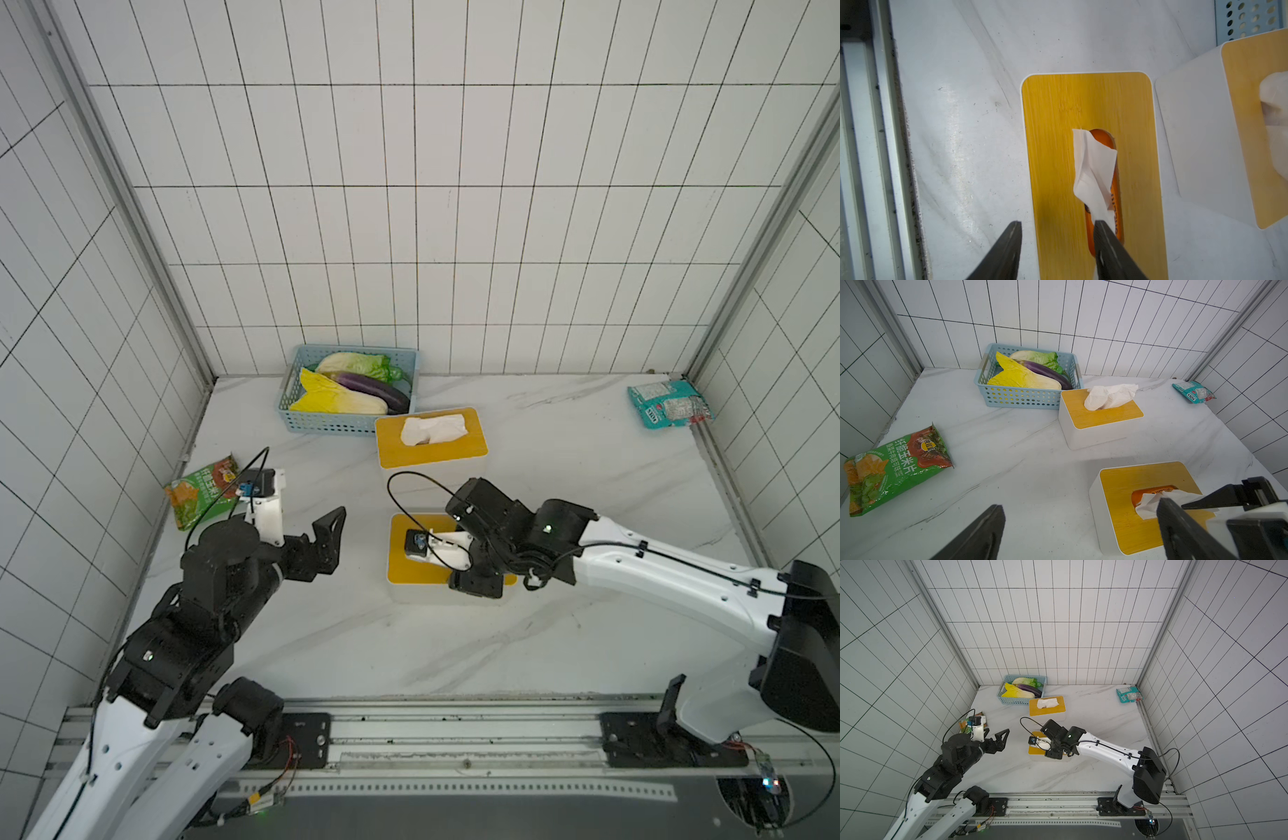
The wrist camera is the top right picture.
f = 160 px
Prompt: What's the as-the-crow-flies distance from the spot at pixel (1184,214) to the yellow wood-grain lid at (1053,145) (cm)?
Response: Straight line: 29.8 centimeters.

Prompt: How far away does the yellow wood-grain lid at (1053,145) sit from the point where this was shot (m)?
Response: About 0.133 meters from the camera.

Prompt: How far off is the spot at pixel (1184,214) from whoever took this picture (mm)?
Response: That's 280 millimeters.

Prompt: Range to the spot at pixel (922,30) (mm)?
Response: Roughly 197 millimeters.

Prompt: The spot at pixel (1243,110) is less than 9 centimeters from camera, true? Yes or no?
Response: no

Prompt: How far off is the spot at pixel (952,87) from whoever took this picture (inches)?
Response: The spot at pixel (952,87) sits about 8.0 inches away.

